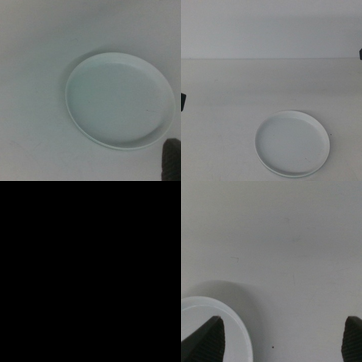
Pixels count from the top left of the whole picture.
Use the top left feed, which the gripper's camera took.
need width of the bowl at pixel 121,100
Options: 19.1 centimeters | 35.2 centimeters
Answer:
19.1 centimeters
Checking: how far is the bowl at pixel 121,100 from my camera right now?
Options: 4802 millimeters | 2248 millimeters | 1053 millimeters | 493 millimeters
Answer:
493 millimeters
